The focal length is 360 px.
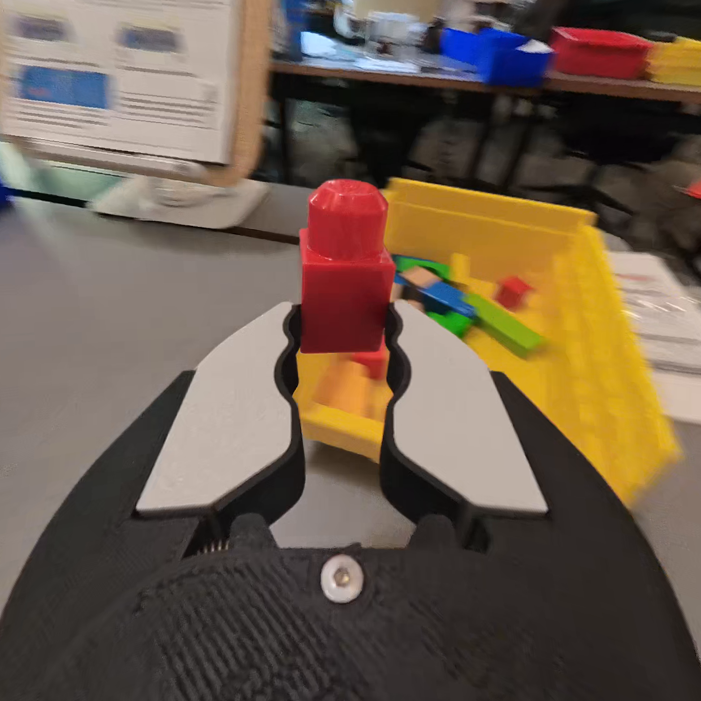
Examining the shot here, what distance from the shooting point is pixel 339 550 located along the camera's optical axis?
5.5 centimetres

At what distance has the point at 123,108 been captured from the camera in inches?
15.19

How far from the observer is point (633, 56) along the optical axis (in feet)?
3.992

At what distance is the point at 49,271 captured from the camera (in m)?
0.411

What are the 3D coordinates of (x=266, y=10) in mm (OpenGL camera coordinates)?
(-85, 346, -342)

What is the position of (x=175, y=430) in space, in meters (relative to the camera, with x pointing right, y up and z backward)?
(-0.037, -0.017, -0.077)

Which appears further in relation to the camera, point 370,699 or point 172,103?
point 172,103

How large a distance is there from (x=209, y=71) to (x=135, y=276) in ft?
0.788

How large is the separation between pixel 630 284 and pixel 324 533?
472 mm

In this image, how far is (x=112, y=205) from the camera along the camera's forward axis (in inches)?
20.27

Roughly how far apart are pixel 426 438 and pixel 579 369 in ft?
0.877

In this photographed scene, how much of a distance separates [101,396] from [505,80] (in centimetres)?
154.4

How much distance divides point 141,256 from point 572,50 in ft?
5.356

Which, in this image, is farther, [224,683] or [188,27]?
[188,27]

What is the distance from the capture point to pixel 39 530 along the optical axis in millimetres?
237

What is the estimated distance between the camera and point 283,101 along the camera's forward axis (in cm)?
174.2

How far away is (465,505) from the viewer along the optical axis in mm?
65

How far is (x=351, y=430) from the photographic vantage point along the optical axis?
0.241 meters

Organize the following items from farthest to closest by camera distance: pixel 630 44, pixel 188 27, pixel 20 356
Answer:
pixel 630 44, pixel 188 27, pixel 20 356

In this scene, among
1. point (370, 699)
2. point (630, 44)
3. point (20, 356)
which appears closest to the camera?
point (370, 699)

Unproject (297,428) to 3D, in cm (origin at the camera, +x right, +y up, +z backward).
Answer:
(-1.1, -1.6, -7.8)

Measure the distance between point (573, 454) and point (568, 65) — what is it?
177.8cm

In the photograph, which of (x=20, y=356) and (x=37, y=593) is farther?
(x=20, y=356)
